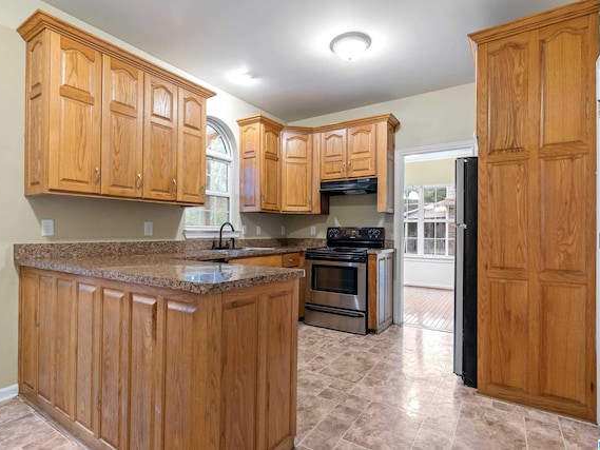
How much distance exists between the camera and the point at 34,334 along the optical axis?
2.13 meters

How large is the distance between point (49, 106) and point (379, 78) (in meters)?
3.00

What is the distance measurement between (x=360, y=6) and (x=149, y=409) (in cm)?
281

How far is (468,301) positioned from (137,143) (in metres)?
2.77

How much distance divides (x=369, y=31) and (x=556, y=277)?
2.25m

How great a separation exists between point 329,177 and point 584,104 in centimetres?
261

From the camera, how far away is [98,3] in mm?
2398

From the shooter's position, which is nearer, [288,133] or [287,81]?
[287,81]

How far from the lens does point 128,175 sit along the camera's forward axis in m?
2.53

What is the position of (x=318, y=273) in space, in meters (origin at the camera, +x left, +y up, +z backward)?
(-0.22, -0.58, -4.08)

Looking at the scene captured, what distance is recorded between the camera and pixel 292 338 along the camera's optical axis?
5.61ft

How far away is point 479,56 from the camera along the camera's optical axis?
2.46 m

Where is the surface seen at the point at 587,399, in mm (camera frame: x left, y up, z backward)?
(-1717, -1046, -2096)

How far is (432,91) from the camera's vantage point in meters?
4.02

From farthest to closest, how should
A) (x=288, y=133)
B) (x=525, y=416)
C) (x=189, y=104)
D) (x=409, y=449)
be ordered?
(x=288, y=133) → (x=189, y=104) → (x=525, y=416) → (x=409, y=449)

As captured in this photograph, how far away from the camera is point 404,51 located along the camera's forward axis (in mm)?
3107

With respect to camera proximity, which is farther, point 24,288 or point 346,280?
point 346,280

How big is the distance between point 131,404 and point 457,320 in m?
2.26

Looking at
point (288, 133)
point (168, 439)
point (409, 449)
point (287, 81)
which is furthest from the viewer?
point (288, 133)

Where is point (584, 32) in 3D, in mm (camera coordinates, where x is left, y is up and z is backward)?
(-1744, 1184, -2151)

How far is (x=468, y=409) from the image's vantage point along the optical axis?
2.22 m

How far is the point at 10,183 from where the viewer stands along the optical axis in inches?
87.7
